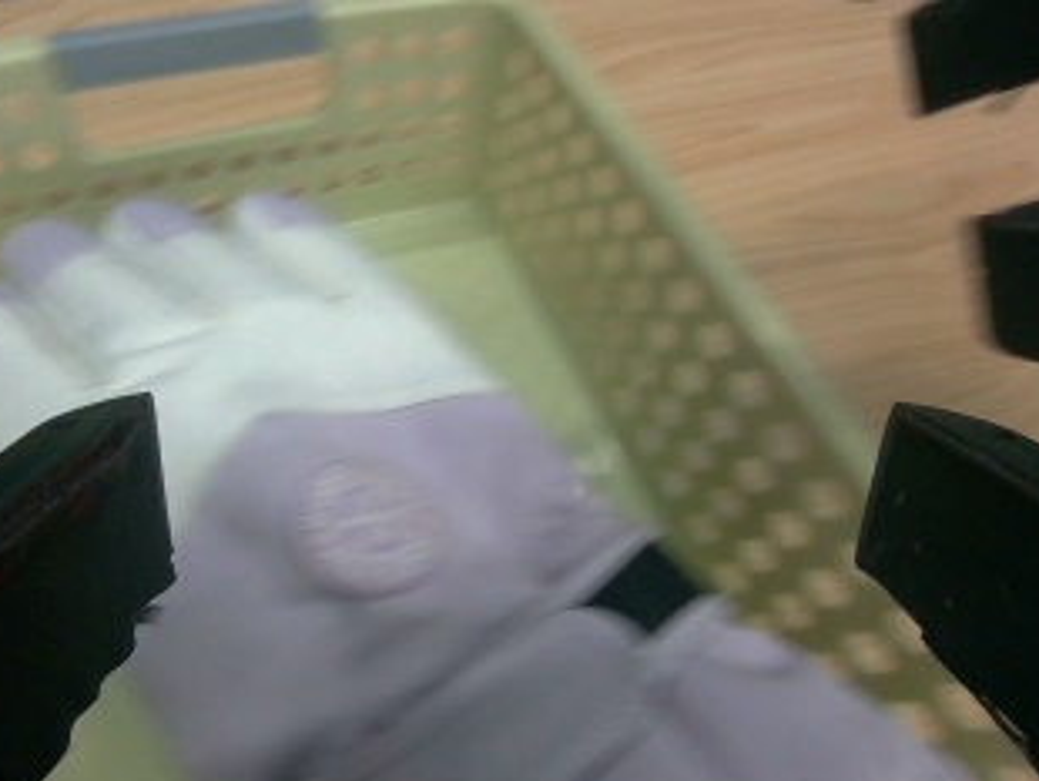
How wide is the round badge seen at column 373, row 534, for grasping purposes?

3 cm

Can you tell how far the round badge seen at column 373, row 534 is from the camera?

14 cm

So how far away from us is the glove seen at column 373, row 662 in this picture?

13 cm

